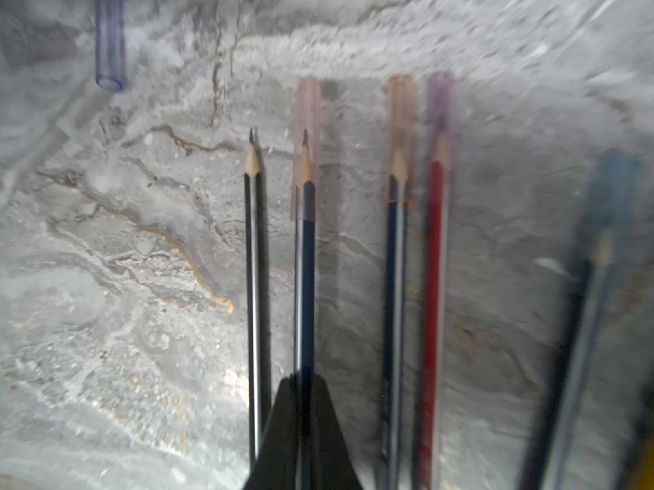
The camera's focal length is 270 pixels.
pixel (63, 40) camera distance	5.0 in.
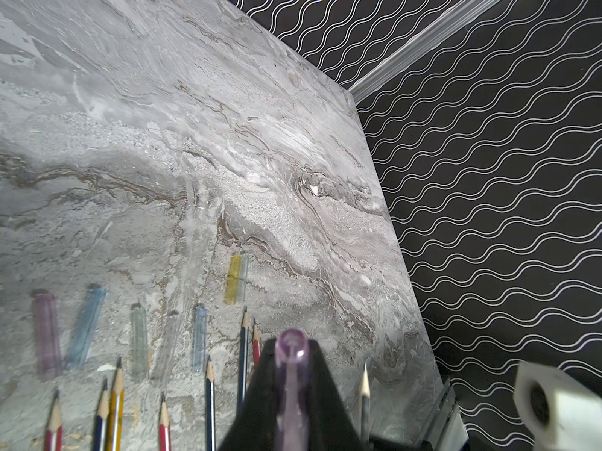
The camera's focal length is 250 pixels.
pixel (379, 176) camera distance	27.5 in.
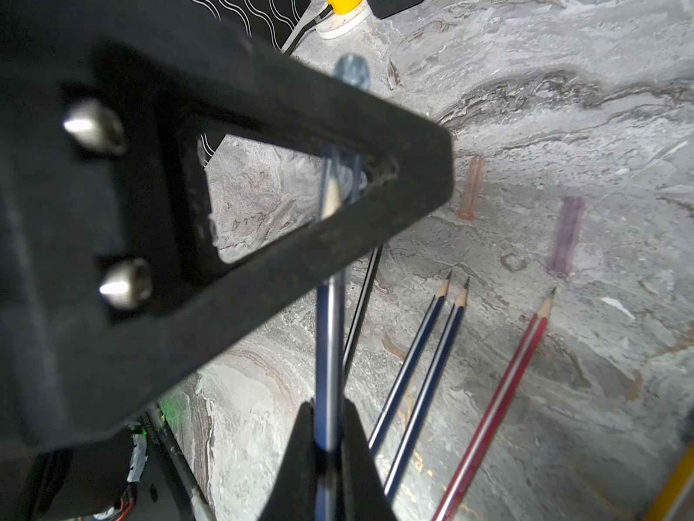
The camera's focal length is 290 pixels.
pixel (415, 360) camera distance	7.4 in.
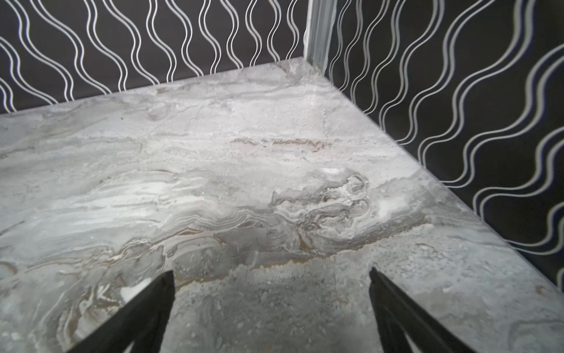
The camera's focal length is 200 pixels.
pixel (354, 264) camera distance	6.3 in.
